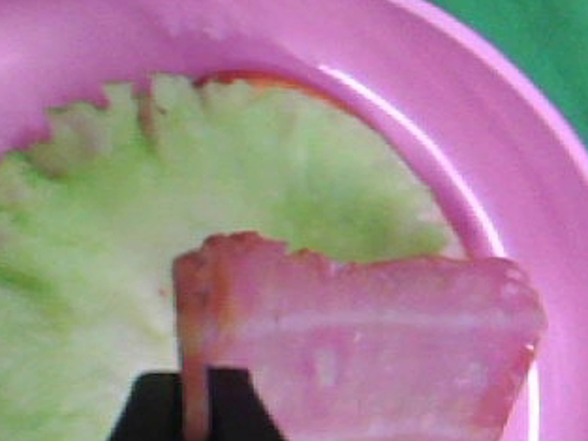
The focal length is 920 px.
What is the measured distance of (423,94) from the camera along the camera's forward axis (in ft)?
0.68

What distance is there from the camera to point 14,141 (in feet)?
0.64

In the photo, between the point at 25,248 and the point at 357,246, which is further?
the point at 357,246

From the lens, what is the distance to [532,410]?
23.2 centimetres

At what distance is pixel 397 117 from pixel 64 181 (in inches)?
3.00

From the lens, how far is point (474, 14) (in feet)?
0.76

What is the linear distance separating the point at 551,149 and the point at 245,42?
7.0 cm

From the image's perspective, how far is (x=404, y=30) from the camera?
0.20 m

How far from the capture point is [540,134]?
0.21 m

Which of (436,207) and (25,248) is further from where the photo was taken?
(436,207)

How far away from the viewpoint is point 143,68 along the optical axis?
7.93 inches

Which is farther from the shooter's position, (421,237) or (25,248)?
(421,237)

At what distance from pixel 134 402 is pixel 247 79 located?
0.334ft

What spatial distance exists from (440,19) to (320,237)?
2.00 inches

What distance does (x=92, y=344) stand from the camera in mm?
182

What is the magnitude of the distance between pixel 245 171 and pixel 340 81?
33 mm

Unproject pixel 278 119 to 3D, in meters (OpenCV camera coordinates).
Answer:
(-0.003, -0.021, 0.191)

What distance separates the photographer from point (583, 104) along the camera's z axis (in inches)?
9.53

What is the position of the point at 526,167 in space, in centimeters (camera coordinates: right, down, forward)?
(5.1, -1.2, 21.3)

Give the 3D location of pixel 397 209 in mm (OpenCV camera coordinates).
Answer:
(22, -2, 200)

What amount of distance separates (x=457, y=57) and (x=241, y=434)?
12.2 centimetres
